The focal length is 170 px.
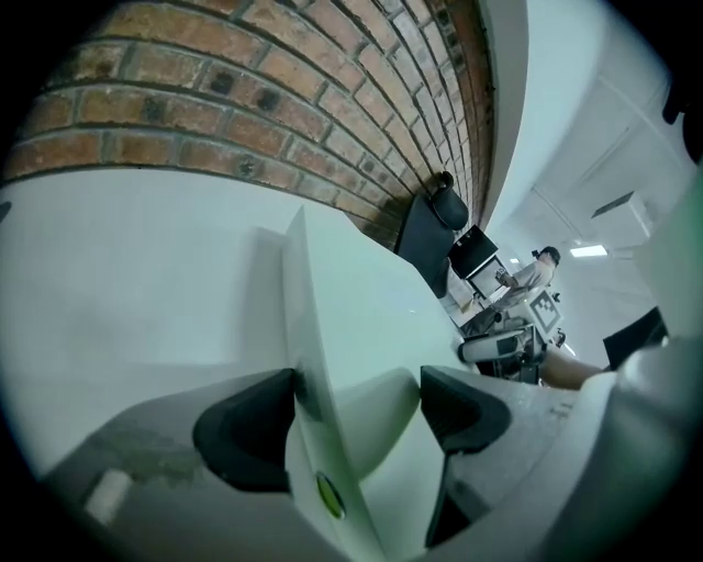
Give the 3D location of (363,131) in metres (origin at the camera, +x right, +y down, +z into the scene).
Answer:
(0.014, -0.342, 0.289)

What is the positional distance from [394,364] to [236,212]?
0.895 ft

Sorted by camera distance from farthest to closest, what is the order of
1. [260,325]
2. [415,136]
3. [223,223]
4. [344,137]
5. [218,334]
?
[415,136] > [344,137] > [223,223] > [260,325] > [218,334]

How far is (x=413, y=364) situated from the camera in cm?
12.1

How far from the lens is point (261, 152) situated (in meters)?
0.224

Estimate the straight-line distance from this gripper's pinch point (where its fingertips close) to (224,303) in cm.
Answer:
12.6

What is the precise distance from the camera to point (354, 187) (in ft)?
1.382

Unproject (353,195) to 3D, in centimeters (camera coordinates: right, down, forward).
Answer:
(-1.0, -25.8, 44.5)

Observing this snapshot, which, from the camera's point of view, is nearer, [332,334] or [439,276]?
[332,334]

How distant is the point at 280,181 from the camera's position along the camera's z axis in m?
0.294

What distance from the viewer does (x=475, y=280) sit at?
69.23 inches

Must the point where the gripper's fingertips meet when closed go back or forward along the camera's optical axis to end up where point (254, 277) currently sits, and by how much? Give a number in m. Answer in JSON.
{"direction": "forward", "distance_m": 0.045}

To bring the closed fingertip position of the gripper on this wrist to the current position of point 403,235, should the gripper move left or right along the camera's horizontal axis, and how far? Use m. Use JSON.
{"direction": "right", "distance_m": 0.154}

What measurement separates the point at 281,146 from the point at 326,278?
0.296m

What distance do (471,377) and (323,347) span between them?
0.295 ft

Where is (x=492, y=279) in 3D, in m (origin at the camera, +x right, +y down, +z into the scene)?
(1.602, -0.066, 1.634)

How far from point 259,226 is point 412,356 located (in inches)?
9.76

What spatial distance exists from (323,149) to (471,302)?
64.07 inches

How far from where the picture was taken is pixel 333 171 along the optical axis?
0.345 meters

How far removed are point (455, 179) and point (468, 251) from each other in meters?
1.001

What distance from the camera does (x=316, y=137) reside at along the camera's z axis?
257 millimetres

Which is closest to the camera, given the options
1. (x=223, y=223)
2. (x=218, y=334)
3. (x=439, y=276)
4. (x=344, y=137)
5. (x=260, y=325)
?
(x=218, y=334)

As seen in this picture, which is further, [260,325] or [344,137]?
[344,137]

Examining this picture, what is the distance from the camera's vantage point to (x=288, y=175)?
29.2cm

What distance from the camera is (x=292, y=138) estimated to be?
235mm

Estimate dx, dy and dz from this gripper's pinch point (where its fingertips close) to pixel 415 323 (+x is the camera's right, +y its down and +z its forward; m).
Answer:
(0.050, -0.016, 0.045)

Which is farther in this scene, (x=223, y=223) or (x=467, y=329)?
(x=467, y=329)
